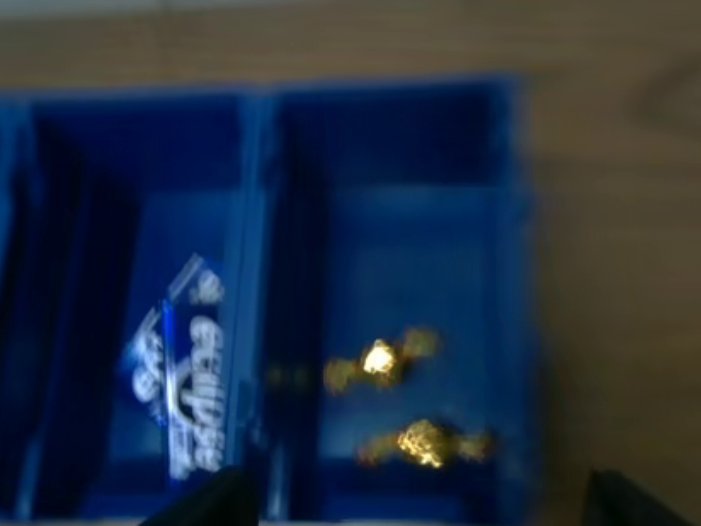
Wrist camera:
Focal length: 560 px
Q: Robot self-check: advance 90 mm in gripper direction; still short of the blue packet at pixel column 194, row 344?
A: yes
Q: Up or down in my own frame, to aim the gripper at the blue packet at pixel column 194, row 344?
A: Down.
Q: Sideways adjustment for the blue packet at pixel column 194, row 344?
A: 9.9 cm left.
